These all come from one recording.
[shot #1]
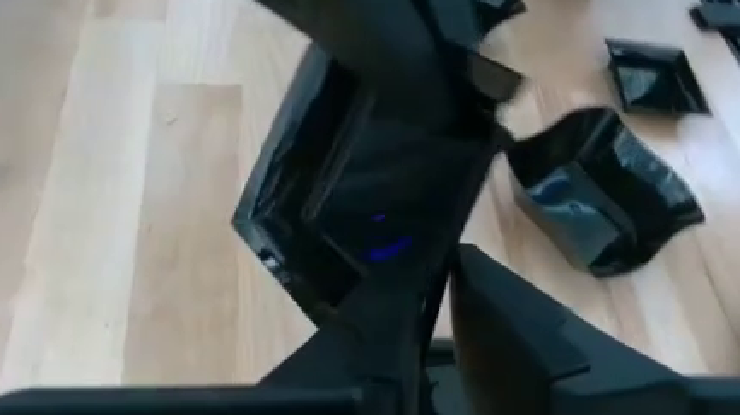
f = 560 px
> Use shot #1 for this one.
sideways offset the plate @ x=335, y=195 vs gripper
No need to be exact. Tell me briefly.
Estimate: 0.02 m to the left.
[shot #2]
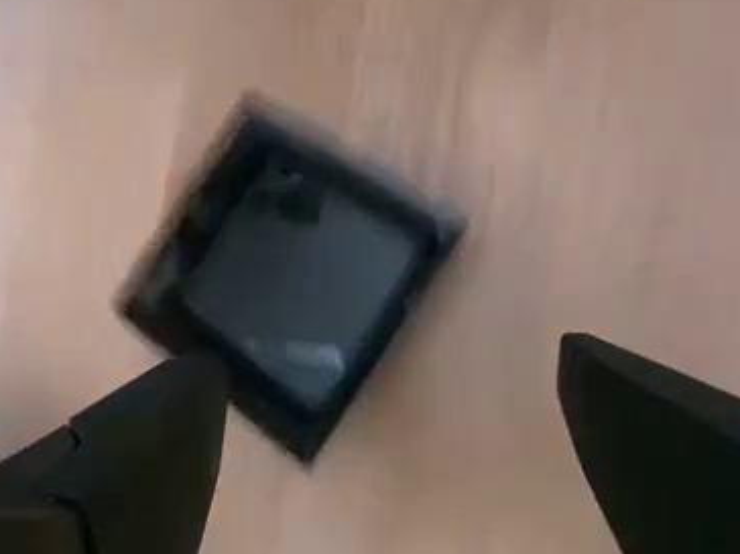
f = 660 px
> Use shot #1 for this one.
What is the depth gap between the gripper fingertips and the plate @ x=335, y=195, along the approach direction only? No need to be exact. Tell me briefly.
Approx. 0.01 m.
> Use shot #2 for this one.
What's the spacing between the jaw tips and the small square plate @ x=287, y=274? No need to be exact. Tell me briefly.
About 0.05 m from the small square plate @ x=287, y=274.
